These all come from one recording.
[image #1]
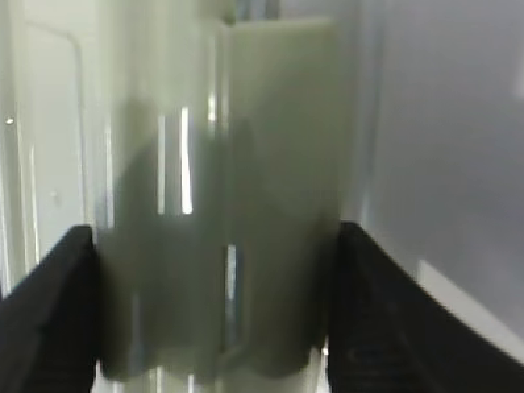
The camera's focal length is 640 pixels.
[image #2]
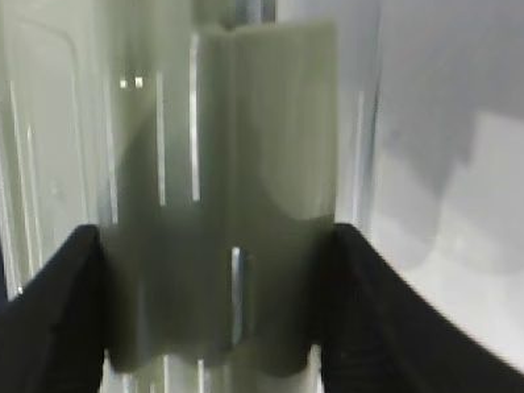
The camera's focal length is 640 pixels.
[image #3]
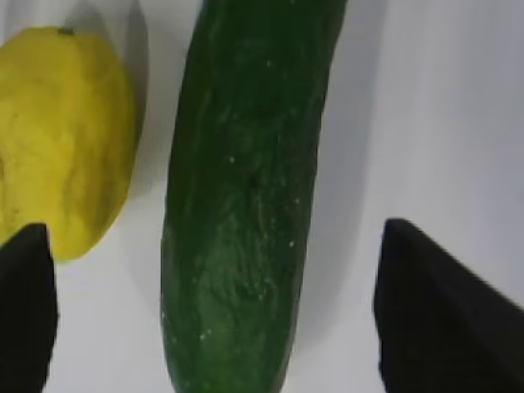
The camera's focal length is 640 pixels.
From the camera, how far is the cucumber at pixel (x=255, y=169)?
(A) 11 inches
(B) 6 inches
B
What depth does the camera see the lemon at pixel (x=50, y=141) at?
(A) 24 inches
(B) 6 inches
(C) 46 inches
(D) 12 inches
B
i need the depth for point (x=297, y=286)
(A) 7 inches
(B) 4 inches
A
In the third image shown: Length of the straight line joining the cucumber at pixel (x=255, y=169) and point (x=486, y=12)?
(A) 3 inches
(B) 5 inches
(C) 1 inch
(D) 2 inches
A
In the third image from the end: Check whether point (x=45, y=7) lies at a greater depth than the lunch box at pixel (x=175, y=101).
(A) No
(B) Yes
B
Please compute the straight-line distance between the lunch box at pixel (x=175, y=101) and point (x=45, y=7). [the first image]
2 inches
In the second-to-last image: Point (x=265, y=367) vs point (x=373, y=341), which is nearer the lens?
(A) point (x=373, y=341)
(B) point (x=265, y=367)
A
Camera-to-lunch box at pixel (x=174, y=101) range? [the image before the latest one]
4 inches
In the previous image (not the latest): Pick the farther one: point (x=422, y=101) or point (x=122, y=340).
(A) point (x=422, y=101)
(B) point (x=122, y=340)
A
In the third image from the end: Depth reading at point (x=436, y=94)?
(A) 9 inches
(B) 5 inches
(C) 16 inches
B
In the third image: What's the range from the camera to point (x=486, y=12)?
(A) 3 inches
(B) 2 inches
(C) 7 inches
C
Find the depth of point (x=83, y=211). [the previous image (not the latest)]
5 inches
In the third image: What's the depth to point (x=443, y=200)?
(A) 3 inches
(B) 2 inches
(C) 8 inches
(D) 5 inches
C
